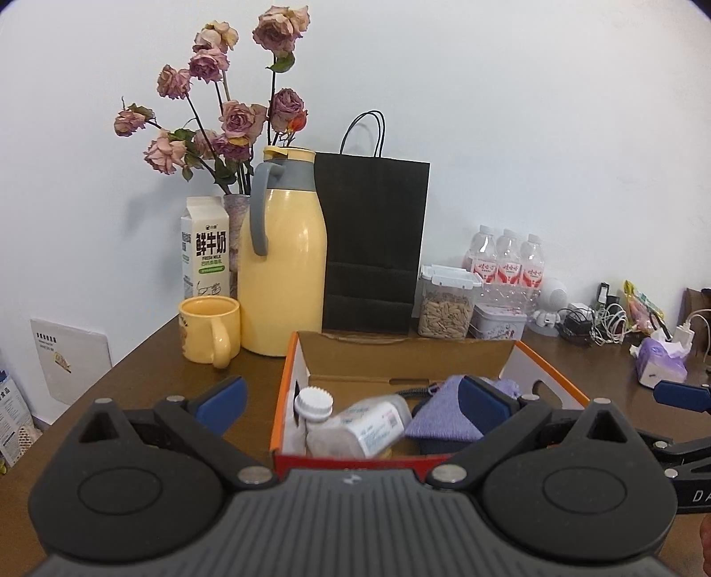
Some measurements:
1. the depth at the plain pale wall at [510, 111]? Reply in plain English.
The picture puts the plain pale wall at [510, 111] at a depth of 62.0 centimetres.
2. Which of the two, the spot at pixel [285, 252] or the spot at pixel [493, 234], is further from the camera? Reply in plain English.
Looking at the spot at pixel [285, 252] and the spot at pixel [493, 234], the one further back is the spot at pixel [493, 234].
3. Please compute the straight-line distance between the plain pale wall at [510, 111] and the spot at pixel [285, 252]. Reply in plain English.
Between the plain pale wall at [510, 111] and the spot at pixel [285, 252], the distance is 61.1 centimetres.
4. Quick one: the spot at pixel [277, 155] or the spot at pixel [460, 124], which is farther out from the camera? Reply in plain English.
In this photo, of the spot at pixel [460, 124] and the spot at pixel [277, 155], the more distant one is the spot at pixel [460, 124].
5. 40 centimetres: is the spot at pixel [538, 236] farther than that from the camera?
yep
